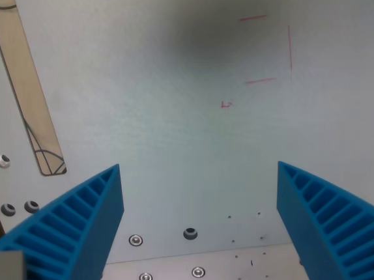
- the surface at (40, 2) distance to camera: 47.5 cm
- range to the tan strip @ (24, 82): 51.9 cm
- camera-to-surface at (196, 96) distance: 52.1 cm
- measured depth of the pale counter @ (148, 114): 53.5 cm
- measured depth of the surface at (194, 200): 59.6 cm
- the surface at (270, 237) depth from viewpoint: 62.3 cm
